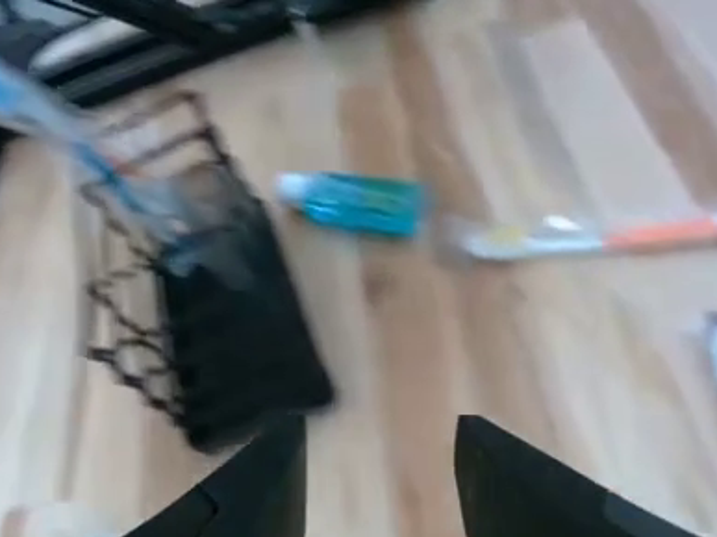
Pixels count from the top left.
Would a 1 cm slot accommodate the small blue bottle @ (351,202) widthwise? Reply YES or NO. NO.
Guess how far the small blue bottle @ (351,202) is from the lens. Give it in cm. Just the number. 35.3
